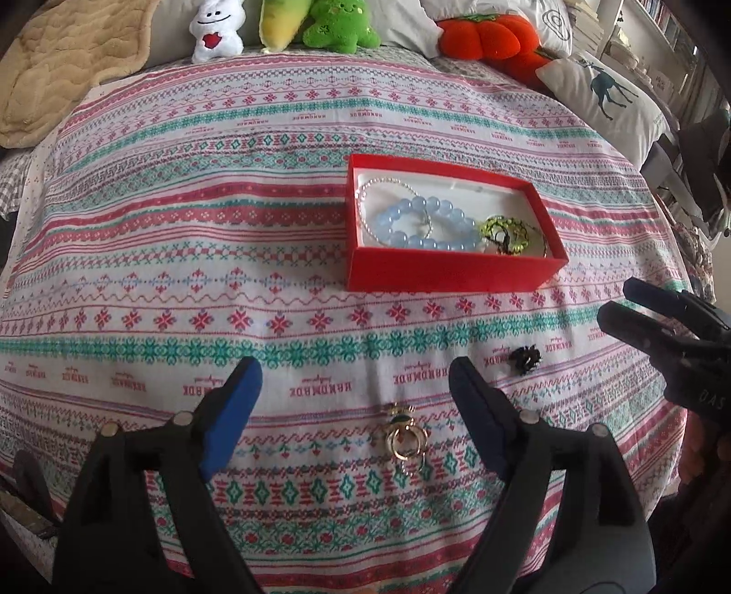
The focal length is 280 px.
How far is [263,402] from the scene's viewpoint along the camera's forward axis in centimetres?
16.2

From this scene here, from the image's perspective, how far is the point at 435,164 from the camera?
0.210 metres

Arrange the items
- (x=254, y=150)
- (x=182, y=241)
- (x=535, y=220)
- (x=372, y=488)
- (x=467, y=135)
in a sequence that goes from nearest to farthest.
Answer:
(x=372, y=488) → (x=182, y=241) → (x=535, y=220) → (x=254, y=150) → (x=467, y=135)

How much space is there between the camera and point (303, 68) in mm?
312

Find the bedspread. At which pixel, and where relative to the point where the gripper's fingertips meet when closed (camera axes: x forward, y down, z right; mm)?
(182,274), offset (50, -46, -126)

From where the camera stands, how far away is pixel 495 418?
0.234 ft

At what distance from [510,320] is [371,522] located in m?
0.185

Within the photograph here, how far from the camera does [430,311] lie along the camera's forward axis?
8.14 inches

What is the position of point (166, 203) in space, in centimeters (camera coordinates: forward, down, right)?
(21.4, -8.1, -17.6)

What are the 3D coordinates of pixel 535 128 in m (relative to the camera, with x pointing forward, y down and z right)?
(0.348, -0.275, 0.311)

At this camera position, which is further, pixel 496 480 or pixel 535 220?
pixel 535 220

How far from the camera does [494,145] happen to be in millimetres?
331

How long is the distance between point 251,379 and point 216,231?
0.150m

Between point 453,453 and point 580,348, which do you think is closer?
point 453,453

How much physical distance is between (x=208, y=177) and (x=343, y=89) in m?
0.223

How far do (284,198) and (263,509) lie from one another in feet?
0.794

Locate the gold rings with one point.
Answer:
(404, 441)

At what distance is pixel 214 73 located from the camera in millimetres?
288

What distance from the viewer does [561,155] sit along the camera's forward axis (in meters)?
0.335
